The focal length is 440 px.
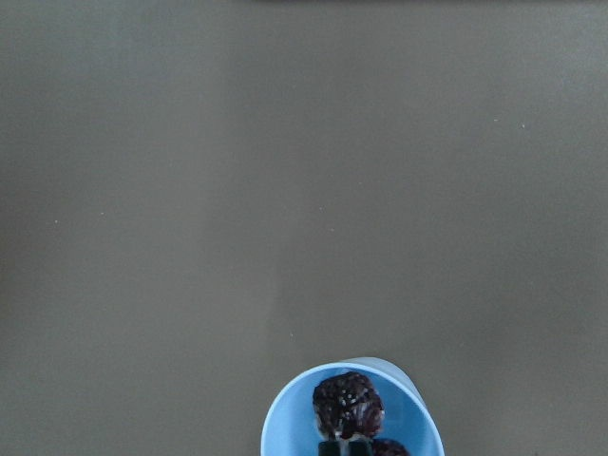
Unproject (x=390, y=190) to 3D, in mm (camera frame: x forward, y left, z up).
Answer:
(274, -54, 23)

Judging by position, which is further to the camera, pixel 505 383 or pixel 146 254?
pixel 146 254

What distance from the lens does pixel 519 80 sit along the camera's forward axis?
0.861 ft

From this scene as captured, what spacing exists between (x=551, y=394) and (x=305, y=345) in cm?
14.0

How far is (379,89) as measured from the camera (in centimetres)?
28.5

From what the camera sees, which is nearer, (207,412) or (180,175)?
(207,412)

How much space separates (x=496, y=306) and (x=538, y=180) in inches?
2.99

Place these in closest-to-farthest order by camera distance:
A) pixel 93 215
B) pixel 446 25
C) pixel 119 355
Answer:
pixel 446 25, pixel 119 355, pixel 93 215

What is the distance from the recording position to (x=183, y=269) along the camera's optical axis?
0.305 metres

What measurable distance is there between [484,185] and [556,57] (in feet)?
0.285

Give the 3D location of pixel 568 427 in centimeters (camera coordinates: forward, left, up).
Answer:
(23.3, -14.0, -10.7)

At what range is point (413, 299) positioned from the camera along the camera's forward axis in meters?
0.262

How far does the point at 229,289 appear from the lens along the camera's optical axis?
0.294 metres

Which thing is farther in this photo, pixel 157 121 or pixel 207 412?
pixel 157 121

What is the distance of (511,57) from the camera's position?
0.871 ft

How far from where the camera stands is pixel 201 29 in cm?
32.7

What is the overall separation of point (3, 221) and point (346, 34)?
305 mm

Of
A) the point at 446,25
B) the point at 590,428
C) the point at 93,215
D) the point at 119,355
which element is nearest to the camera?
the point at 590,428

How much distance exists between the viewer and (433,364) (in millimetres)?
255

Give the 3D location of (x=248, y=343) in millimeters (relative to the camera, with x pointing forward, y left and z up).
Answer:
(286, 37, -76)

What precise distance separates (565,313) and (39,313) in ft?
1.172

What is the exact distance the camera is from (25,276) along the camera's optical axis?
34.1 cm

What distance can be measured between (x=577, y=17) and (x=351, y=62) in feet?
0.445
